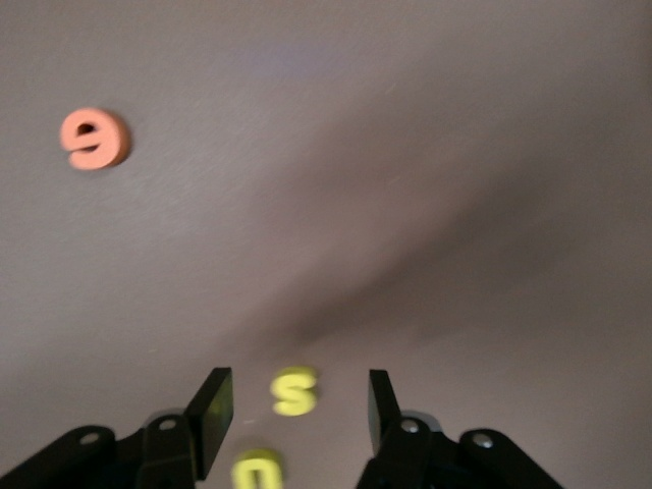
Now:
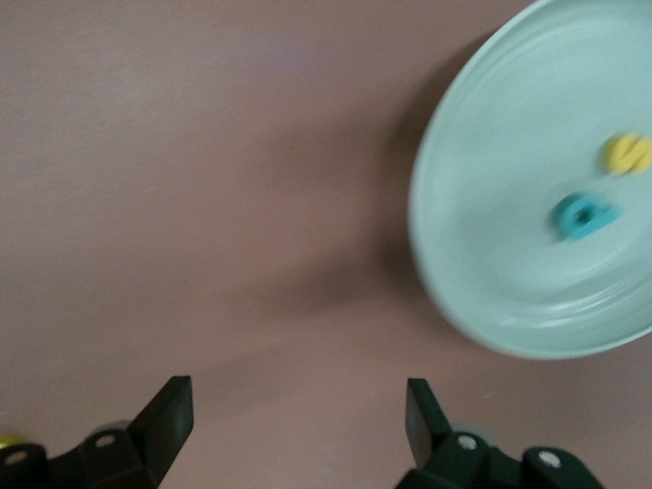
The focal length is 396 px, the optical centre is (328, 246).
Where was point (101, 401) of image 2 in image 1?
[356, 386]
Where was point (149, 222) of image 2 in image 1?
[391, 133]
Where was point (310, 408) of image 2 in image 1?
[613, 340]
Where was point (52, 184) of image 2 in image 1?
[278, 116]
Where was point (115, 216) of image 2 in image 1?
[352, 136]
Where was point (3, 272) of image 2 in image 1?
[235, 240]
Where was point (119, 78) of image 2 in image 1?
out of view
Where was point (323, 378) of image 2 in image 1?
[626, 294]
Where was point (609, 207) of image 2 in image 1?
out of view
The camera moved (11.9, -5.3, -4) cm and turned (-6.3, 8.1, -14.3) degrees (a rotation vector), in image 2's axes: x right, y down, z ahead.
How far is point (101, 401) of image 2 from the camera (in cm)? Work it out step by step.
Match in image 1: (356, 386)
Lens distortion: small
With the camera's turn undone = (356, 386) rotated by (6.3, -8.1, 14.3) degrees = (271, 335)
Shift in x = 271 - 101 = 170 px
Pixels from centre = 271 - 328 = -57 px
Depth = (focal length * move right - pixels from centre * move ahead) / shift = (396 * 11.9 - (-57) * (-4)) / 170 = (4712.4 - 228) / 170 = 4484.4 / 170 = 26.4 cm
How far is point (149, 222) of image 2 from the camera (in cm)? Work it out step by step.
Match in image 1: (391, 133)
Lens distortion: small
With the camera's turn undone = (391, 133) rotated by (6.3, -8.1, 14.3) degrees = (368, 100)
Shift in x = 368 - 149 = 219 px
Pixels from centre = 368 - 328 = 40 px
Depth = (focal length * move right - pixels from centre * move ahead) / shift = (396 * 11.9 - 40 * (-4)) / 219 = (4712.4 - (-160)) / 219 = 4872.4 / 219 = 22.2 cm
